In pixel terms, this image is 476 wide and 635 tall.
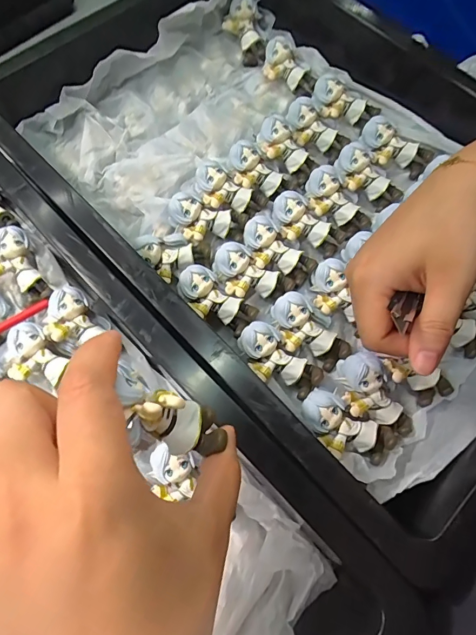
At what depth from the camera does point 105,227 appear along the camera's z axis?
0.25 metres

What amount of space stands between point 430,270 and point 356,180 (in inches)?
6.44

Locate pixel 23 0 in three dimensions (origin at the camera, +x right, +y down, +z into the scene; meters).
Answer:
(-0.219, -0.323, 0.399)

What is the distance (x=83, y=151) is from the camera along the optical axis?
346mm

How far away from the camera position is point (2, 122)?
27.9 centimetres

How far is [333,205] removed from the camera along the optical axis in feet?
1.06

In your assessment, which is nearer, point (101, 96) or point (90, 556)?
point (90, 556)

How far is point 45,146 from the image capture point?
1.111ft

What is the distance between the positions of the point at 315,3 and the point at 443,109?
0.475ft

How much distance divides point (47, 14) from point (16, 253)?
12.31 inches

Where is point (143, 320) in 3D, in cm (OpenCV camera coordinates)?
(-5.6, 0.2, 23.5)

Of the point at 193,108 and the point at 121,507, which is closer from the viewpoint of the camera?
the point at 121,507

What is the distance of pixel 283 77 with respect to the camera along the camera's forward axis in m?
0.37

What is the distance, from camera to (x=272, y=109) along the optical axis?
0.37m

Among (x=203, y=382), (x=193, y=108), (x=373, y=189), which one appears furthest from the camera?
(x=193, y=108)

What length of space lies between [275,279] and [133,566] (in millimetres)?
219

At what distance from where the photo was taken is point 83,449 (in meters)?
0.12

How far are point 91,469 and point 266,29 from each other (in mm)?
434

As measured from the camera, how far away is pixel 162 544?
119 millimetres

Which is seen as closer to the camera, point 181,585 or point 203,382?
point 181,585

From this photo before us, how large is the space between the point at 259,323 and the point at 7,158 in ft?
0.69

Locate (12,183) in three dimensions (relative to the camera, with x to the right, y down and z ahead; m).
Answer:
(-0.152, -0.091, 0.265)

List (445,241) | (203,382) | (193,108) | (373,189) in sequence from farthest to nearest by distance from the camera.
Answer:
(193,108) → (373,189) → (203,382) → (445,241)
